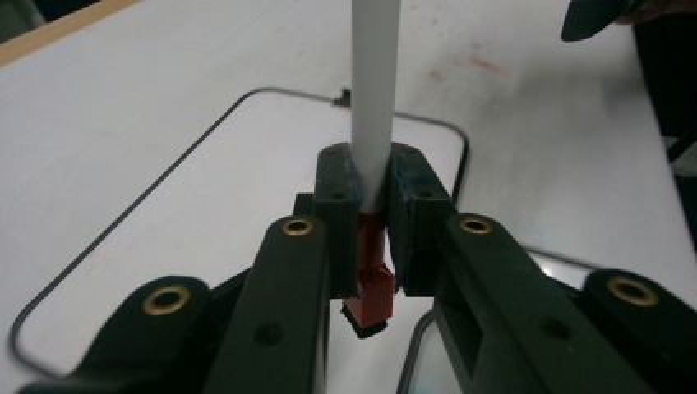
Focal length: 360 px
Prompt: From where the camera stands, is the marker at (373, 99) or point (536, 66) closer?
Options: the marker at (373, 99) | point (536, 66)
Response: the marker at (373, 99)

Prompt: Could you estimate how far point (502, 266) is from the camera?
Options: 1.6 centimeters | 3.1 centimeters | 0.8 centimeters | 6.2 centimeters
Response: 6.2 centimeters

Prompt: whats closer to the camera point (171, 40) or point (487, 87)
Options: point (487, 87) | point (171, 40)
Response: point (487, 87)

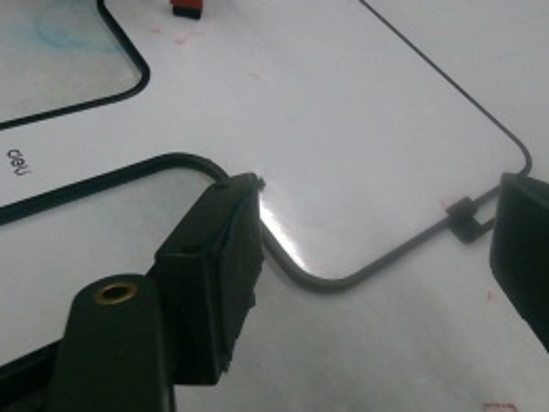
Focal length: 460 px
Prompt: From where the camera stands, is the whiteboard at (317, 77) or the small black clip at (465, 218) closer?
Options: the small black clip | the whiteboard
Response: the small black clip

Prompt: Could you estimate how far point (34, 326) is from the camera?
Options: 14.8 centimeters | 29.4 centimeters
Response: 14.8 centimeters

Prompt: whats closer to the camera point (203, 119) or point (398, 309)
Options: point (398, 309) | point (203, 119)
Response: point (398, 309)

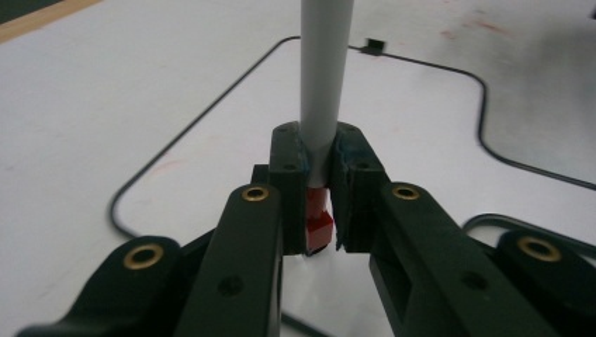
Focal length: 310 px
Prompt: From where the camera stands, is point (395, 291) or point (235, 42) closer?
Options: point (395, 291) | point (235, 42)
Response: point (395, 291)

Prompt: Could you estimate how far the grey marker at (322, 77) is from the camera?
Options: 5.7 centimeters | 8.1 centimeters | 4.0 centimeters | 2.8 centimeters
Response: 8.1 centimeters

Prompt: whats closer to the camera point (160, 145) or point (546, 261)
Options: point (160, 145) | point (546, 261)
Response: point (546, 261)

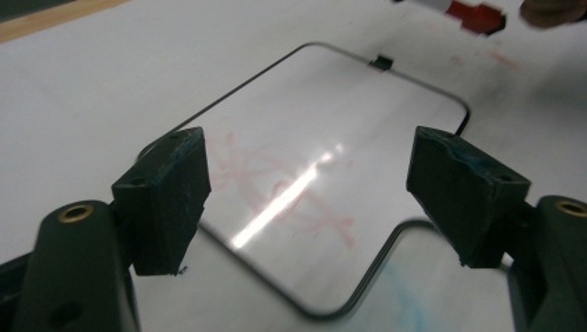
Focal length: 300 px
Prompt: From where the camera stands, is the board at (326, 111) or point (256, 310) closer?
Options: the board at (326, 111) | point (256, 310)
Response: point (256, 310)

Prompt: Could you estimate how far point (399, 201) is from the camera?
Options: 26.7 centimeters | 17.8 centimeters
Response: 17.8 centimeters

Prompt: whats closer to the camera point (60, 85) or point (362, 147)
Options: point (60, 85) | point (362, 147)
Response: point (362, 147)

